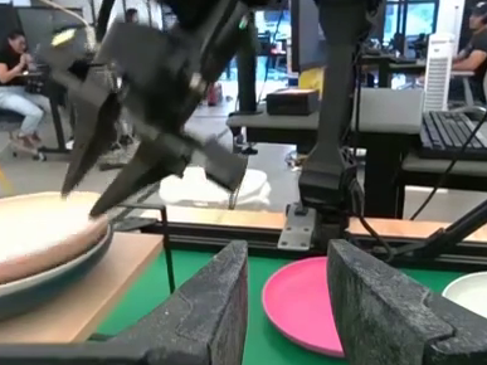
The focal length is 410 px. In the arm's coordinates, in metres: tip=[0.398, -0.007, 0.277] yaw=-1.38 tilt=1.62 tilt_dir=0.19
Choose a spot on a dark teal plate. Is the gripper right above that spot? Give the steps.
Dark teal plate: pixel (1, 302)
Going straight down, the gripper lands: below the picture
Gap right in the picture ≈ -0.178 m
Gap up in the picture ≈ 0.133 m
Picture right, in the arm's axes = (cos(yaw), sin(yaw)) = (cos(-1.38), sin(-1.38)) = (0.190, -0.982)
Picture up, in the arm's axes = (-sin(yaw), cos(yaw)) = (0.982, 0.190)
Move = gap right · picture right + gap up · picture up = -0.178 · (0.190, -0.982) + 0.133 · (0.982, 0.190) = (0.097, 0.200) m
Target = tip + move = (0.398, -0.007) + (0.097, 0.200) = (0.495, 0.193) m
Distance to move = √(0.097² + 0.200²) = 0.222 m
Lined up (within 0.02 m)? 0.222 ≥ 0.02, so no
